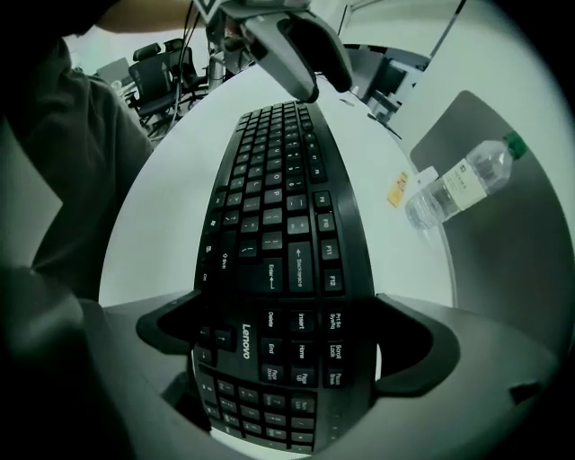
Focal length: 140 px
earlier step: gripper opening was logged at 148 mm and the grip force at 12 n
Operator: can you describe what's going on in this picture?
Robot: a wide, fisheye view looks down at a white table, with the dark jaws of a gripper around a black keyboard. a clear plastic bottle with a green cap lies off to the right, and another gripper-like device is held near the top. there are black office chairs in the background and someone in dark clothes on the left.
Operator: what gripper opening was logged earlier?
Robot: the gripper opening was logged at 148 mm.
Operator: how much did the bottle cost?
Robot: can't tell from the photo
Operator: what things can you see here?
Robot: there's a keyboard, a plastic bottle, a white table, some office chairs, part of a person, and gripper parts.
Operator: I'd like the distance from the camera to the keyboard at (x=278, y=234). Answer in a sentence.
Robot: I'd estimate 10.6 cm.
